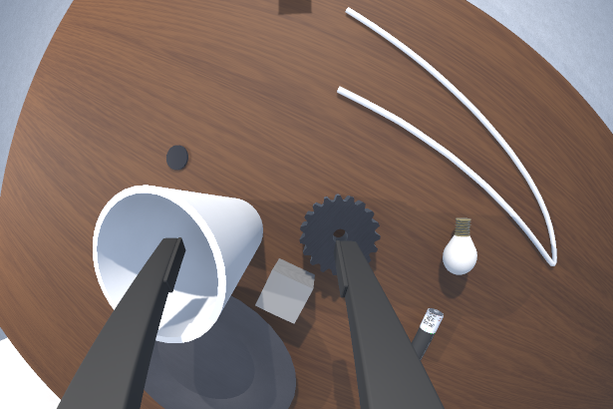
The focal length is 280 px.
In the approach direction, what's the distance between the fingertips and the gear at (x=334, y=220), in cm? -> 5.2
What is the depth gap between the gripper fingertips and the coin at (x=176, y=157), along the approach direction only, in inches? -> 4.2
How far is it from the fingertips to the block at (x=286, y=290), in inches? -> 2.9
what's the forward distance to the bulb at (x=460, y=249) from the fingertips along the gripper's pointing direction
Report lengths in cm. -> 2.9
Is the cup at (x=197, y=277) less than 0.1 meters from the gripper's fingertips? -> Yes.
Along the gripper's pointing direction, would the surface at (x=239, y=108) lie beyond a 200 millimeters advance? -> No.
